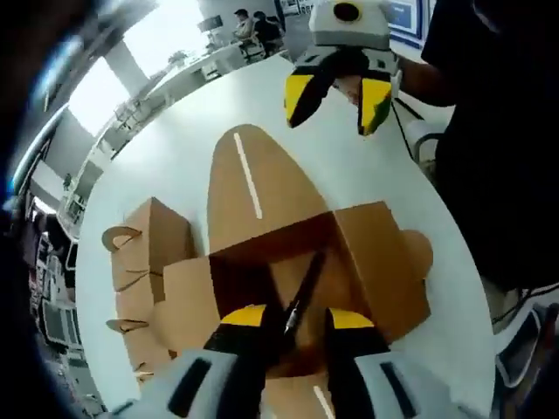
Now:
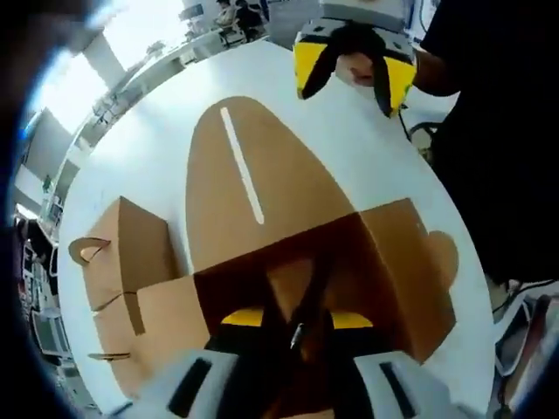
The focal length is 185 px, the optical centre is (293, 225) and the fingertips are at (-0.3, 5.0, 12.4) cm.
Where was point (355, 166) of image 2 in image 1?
[349, 176]
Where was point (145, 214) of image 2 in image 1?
[171, 212]
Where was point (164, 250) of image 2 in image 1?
[186, 243]
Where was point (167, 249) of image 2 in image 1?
[188, 242]
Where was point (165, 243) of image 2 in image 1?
[187, 237]
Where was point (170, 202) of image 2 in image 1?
[192, 206]
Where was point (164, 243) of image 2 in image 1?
[186, 238]
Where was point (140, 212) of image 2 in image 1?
[167, 211]
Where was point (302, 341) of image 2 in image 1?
[295, 327]
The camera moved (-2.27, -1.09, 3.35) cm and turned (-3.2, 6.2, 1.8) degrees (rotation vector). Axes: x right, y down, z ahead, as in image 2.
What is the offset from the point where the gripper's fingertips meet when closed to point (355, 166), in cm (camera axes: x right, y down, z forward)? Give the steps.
Match in image 1: (349, 176)
Lens distortion: too large to triangulate
Depth ≈ 19.2 cm
Right of the camera ≈ 7.0 cm
Down from the camera ≈ -6.6 cm
Offset = (right, down, depth) - fingertips = (7.0, -6.6, 19.2) - (-0.3, 5.0, 12.4) = (7.3, -11.6, 6.8) cm
Between the fingers? no
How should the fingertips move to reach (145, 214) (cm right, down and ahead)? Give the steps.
Match in image 1: (171, 212)
Lens distortion: too large to triangulate
Depth ≈ 15.5 cm
Right of the camera ≈ -16.4 cm
Down from the camera ≈ -1.2 cm
Offset = (right, down, depth) - fingertips = (-16.4, -1.2, 15.5) - (-0.3, 5.0, 12.4) = (-16.1, -6.2, 3.1) cm
Between the fingers? no
